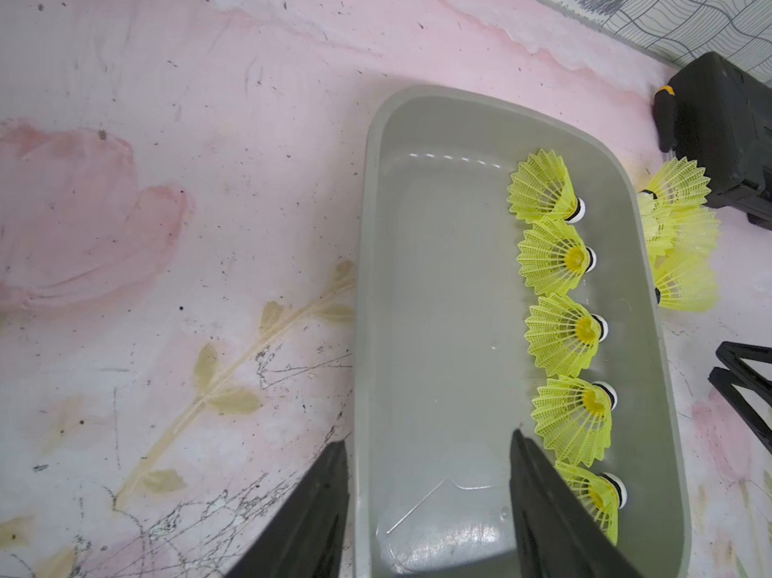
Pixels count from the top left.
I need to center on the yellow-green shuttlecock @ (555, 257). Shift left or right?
Right
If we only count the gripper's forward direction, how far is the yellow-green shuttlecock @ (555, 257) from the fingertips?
0.223 metres
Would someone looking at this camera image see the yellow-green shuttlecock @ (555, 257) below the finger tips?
No
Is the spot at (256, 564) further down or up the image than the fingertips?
Down
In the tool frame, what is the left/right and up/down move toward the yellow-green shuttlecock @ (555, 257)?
Right 0.117 metres; down 0.044 metres
